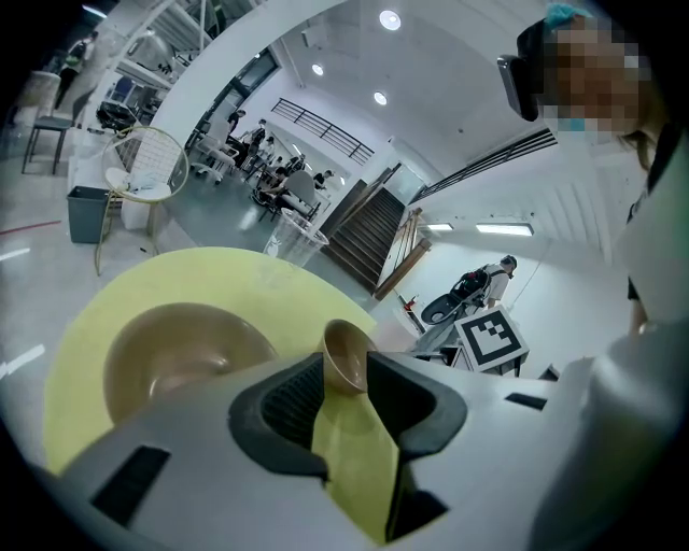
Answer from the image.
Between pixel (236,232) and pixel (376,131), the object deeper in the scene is pixel (376,131).
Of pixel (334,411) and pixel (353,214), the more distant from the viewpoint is pixel (353,214).
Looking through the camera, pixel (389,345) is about 31 cm away.
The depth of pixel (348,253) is 286 cm.
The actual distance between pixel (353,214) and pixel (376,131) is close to 469 cm.
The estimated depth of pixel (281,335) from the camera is 21 cm.
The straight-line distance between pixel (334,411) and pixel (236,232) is 161 cm.
